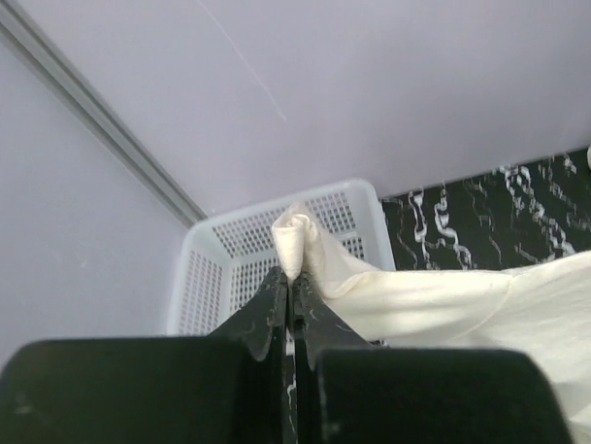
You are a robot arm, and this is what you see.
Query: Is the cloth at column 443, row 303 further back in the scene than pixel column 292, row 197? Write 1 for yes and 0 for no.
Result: 0
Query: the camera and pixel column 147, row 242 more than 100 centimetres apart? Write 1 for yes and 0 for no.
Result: 0
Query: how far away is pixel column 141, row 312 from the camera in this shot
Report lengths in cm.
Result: Depth: 52.6 centimetres.
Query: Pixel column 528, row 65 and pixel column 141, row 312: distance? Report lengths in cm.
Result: Just about 62.4 centimetres.
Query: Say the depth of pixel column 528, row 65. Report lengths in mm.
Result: About 501 millimetres.
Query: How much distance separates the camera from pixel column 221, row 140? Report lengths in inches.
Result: Looks like 22.8 inches.
